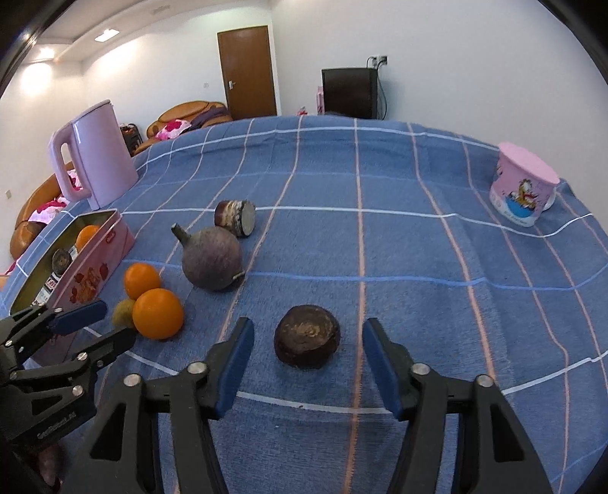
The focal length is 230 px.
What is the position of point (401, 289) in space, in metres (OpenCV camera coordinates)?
(0.068, 0.020, 0.155)

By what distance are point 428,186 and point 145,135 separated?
446.3 centimetres

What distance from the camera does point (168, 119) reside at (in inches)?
102.79

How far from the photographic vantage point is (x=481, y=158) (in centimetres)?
26.1

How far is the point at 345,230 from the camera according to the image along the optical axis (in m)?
0.208

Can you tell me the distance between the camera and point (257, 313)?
152 millimetres

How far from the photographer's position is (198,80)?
2.698 meters

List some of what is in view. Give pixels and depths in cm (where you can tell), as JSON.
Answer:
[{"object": "oranges", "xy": [158, 314], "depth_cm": 12.5}, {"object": "kiwi", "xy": [124, 312], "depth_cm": 13.0}, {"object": "dark round fruit", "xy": [307, 336], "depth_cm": 11.6}, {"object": "tin", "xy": [95, 270]}, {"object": "kettle", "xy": [97, 158]}, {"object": "cup", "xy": [523, 190]}]

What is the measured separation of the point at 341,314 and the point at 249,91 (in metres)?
4.399

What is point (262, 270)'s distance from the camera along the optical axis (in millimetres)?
180

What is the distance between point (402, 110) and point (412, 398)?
1592 millimetres

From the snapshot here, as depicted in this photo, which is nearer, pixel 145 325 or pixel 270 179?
pixel 145 325

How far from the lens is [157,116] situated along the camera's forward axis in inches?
109.58

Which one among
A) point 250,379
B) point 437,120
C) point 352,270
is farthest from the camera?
point 437,120

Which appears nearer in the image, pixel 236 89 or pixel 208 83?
pixel 208 83

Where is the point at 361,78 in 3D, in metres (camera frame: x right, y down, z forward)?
(0.364, -1.216, 1.167)

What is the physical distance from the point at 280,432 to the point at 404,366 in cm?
7.4

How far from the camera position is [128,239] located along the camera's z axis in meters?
0.215
